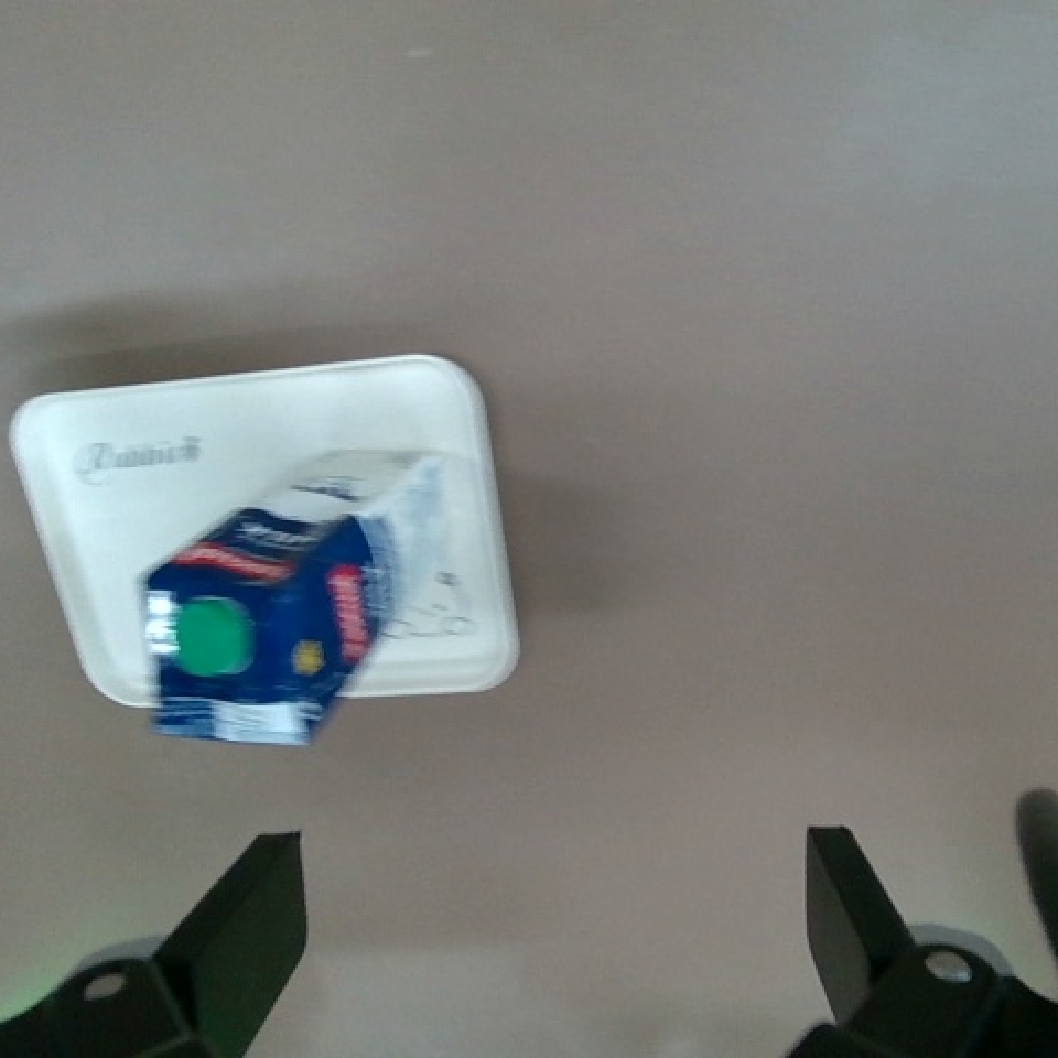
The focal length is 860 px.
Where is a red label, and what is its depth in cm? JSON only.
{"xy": [344, 578], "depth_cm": 39.9}
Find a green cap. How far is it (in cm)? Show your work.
Pixel: (212, 627)
Opposite edges: (213, 598), (213, 675)
Apparent size = 675 − 598 = 77 px
Physical size ≈ 3.3 cm
Depth = focal length × physical size ÷ apparent size = 860 × 3.3 ÷ 77 = 36.9 cm
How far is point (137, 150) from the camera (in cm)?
48.8
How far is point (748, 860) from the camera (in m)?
0.605
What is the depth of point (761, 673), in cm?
55.7
